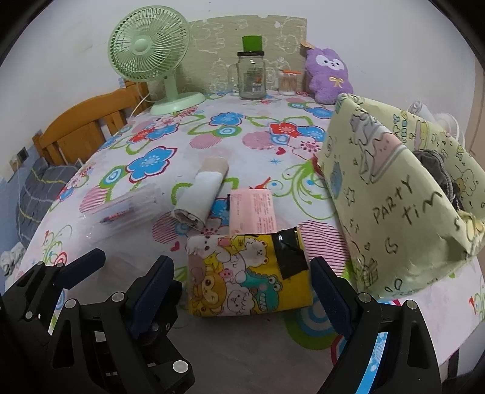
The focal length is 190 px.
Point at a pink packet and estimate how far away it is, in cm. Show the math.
Pixel: (251, 209)
Endpoints: (229, 212), (274, 210)
Span in pixels = √((274 - 229)² + (212 - 210)²) = 45 px
Real span ≈ 3.8 cm
Distance = focal length · real span / span in pixels = 190 · 3.8 / 45 = 16.0 cm
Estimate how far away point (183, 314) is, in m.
0.111
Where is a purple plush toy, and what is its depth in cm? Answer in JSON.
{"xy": [326, 67], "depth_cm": 36.9}
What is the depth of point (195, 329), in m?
0.104
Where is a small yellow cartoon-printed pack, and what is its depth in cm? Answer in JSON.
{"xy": [236, 278], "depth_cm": 10.3}
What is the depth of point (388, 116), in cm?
12.7
